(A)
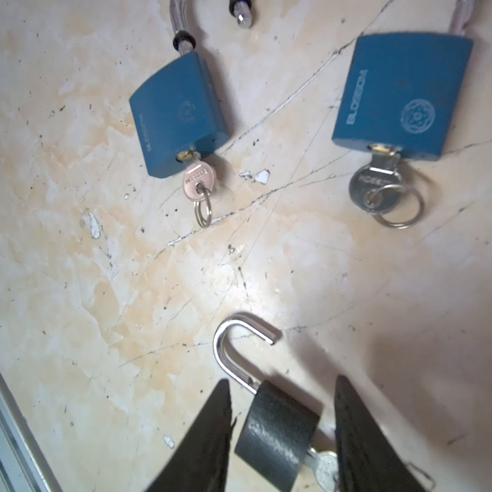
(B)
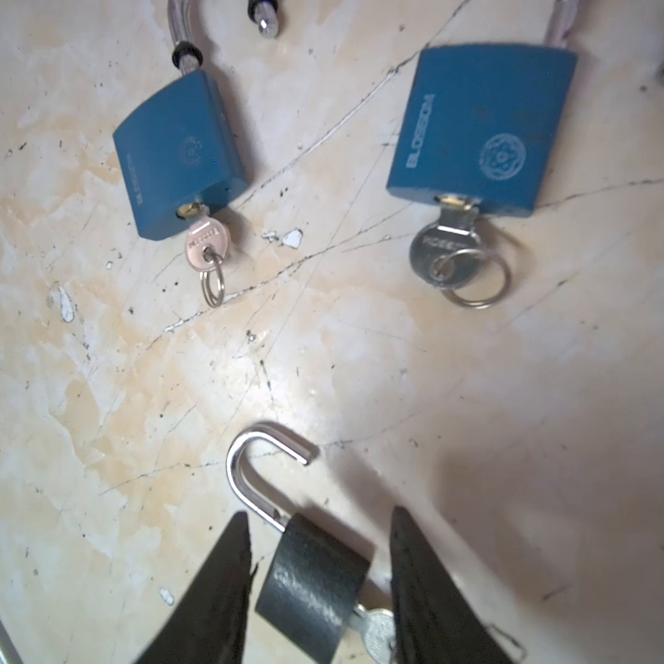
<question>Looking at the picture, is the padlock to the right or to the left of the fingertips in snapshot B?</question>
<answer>right</answer>
